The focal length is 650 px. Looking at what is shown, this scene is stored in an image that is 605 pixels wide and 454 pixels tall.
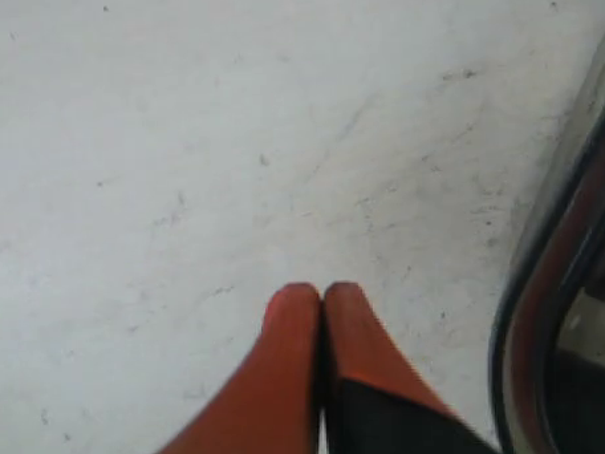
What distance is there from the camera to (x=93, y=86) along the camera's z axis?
0.198 meters

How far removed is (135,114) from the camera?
0.199 meters

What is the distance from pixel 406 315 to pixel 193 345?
0.066 meters

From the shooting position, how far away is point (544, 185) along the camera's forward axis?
0.192 meters

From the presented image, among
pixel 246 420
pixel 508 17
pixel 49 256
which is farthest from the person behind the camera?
pixel 49 256

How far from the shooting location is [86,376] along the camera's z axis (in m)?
0.212

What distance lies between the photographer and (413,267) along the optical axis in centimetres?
19.9

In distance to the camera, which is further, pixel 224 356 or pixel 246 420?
pixel 224 356

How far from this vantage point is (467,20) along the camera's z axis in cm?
18.8

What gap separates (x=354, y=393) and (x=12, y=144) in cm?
16.0

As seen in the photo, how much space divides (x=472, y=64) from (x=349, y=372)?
12.9 cm

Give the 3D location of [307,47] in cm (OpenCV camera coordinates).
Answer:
(0.1, -5.4, 19.2)

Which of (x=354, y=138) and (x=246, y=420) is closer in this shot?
(x=246, y=420)

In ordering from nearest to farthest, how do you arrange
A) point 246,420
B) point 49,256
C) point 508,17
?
point 246,420, point 508,17, point 49,256

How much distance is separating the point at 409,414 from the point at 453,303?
0.414 ft

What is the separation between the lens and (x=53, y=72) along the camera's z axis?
0.199 metres

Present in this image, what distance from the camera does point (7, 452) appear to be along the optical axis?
0.217 meters

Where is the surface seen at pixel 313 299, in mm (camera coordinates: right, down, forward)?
(2, 12, 109)

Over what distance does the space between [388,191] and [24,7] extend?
0.407ft

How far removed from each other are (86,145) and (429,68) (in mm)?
107

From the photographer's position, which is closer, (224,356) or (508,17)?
(508,17)

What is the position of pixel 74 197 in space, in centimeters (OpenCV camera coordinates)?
(-7.0, -0.9, 20.4)

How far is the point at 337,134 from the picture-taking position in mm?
195
